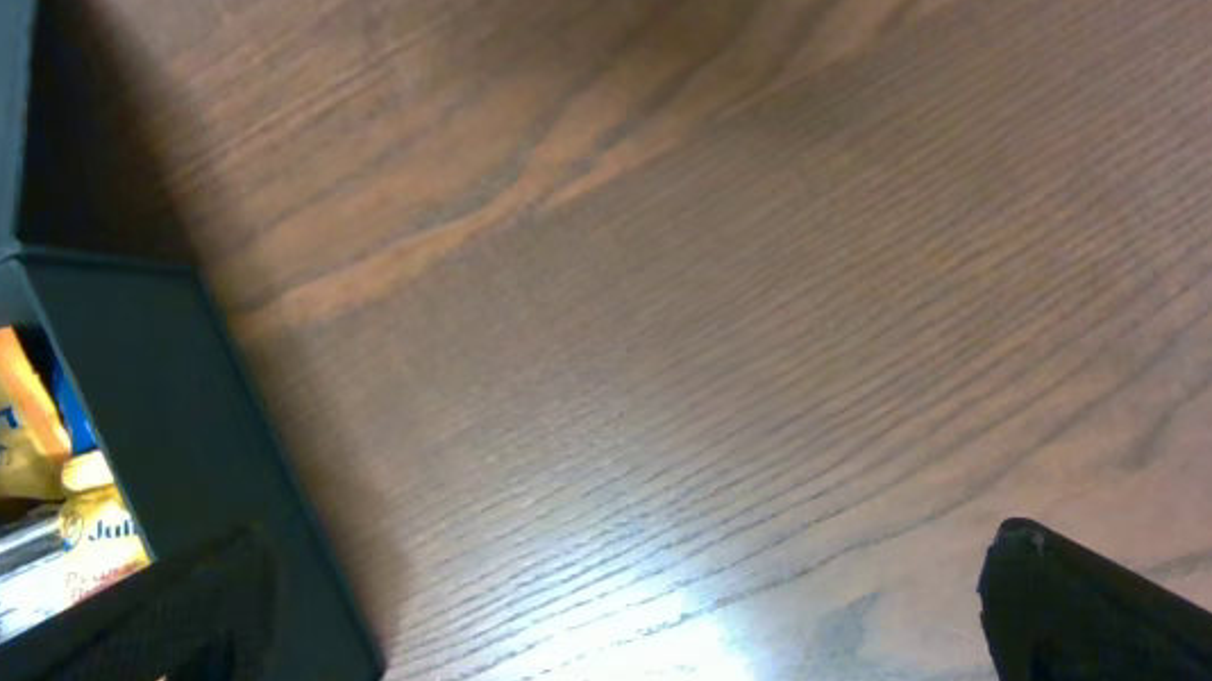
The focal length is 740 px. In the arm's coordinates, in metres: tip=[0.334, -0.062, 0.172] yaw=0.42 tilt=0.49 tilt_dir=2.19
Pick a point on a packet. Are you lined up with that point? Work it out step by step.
Packet: at (3, 432)
Where the gripper would land: (673, 425)
Offset right in the picture ≈ -0.232 m
Offset up in the picture ≈ -0.003 m
Picture right, in the arm's axes = (cos(yaw), sin(yaw)) = (cos(0.42), sin(0.42)) = (0.913, 0.408)
Picture up, in the arm's axes = (-sin(yaw), cos(yaw)) = (-0.408, 0.913)
Move = offset right × picture right + offset up × picture up = -0.232 × (0.913, 0.408) + (-0.003) × (-0.408, 0.913) = (-0.211, -0.097) m
Target = tip + move = (0.334, -0.062) + (-0.211, -0.097) = (0.123, -0.159) m
Distance to move = √((-0.211)² + (-0.097)²) = 0.232 m
Lined up (within 0.02 m)? 0.232 ≥ 0.02, so no
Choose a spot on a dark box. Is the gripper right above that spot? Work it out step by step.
Dark box: at (119, 312)
Where the gripper would land: (673, 425)
Offset right in the picture ≈ -0.185 m
Offset up in the picture ≈ 0.040 m
Picture right, in the arm's axes = (cos(yaw), sin(yaw)) = (cos(0.42), sin(0.42)) = (0.913, 0.408)
Picture up, in the arm's axes = (-sin(yaw), cos(yaw)) = (-0.408, 0.913)
Move = offset right × picture right + offset up × picture up = -0.185 × (0.913, 0.408) + 0.040 × (-0.408, 0.913) = (-0.185, -0.039) m
Target = tip + move = (0.334, -0.062) + (-0.185, -0.039) = (0.149, -0.101) m
Distance to move = √((-0.185)² + (-0.039)²) = 0.189 m
Lined up (within 0.02 m)? 0.189 ≥ 0.02, so no
